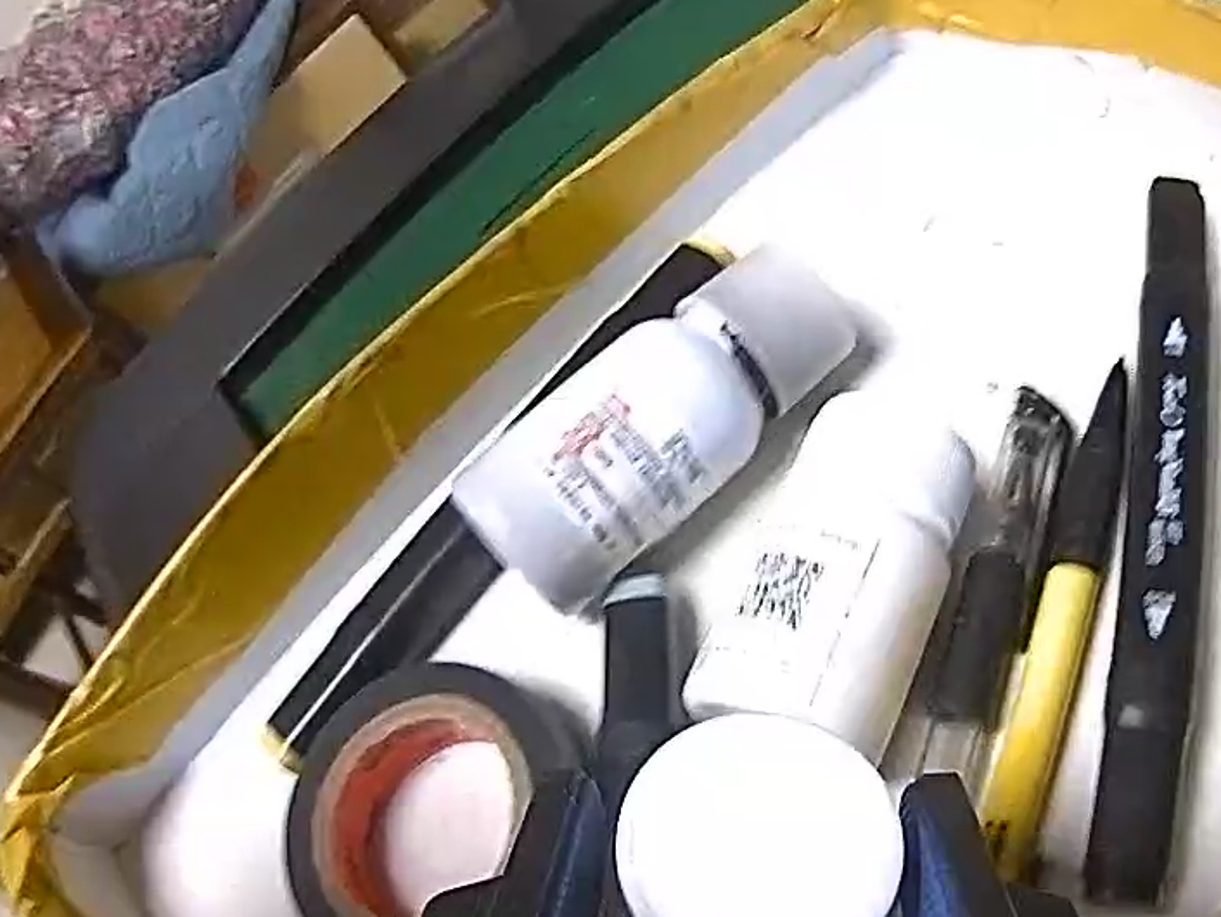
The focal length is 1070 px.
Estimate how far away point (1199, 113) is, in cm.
20.4
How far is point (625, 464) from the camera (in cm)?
17.0
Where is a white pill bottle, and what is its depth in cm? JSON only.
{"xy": [599, 473], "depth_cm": 16.9}
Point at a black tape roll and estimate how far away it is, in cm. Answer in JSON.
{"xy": [415, 715], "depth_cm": 17.1}
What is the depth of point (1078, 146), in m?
0.211
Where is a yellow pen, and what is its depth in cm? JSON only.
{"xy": [1012, 808], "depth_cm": 14.7}
